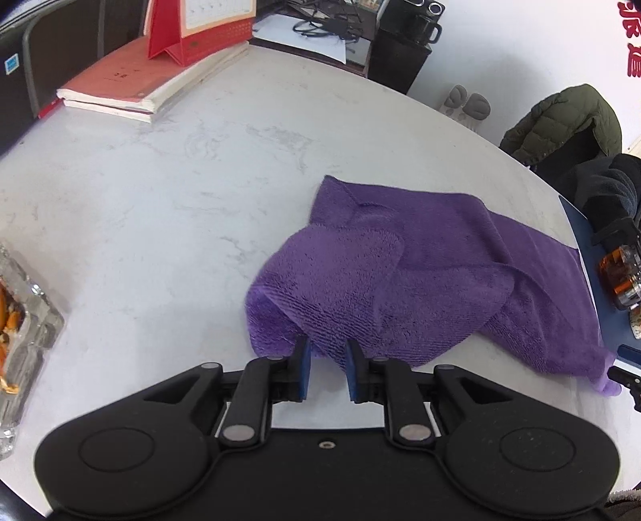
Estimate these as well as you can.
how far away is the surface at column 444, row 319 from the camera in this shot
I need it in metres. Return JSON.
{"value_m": 0.227}

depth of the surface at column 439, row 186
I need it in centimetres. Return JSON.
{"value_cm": 34.2}

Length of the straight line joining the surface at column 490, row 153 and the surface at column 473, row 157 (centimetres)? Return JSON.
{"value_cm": 7.6}

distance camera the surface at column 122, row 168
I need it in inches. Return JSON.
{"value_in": 8.6}

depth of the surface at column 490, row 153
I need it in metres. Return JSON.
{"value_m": 0.461}

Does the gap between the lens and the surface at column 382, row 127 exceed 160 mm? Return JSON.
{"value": true}

